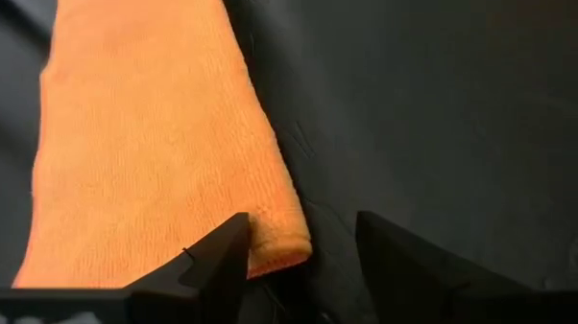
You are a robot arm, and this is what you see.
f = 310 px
| left-right and up-down from the gripper's centerline to the orange towel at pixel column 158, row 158 (centimeters; count right and up as positive) | [-6.6, 0.8] |
| the orange towel along-axis offset from the fingertips (centimeters) | 4.8 |
